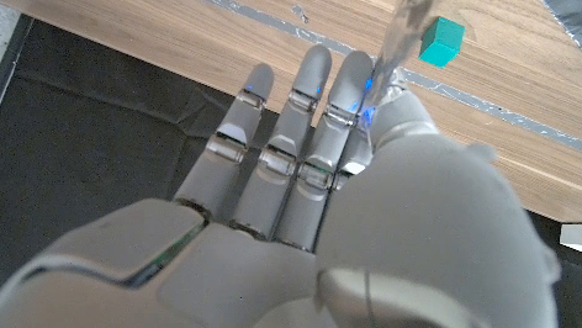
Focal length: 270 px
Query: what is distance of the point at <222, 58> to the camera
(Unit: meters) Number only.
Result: 0.458
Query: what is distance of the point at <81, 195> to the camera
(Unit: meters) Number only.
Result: 0.553
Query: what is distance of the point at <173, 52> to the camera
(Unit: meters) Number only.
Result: 0.502
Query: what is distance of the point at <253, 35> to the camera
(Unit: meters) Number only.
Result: 0.374
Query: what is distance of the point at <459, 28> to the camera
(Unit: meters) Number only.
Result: 0.243
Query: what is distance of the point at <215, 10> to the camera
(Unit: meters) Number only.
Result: 0.355
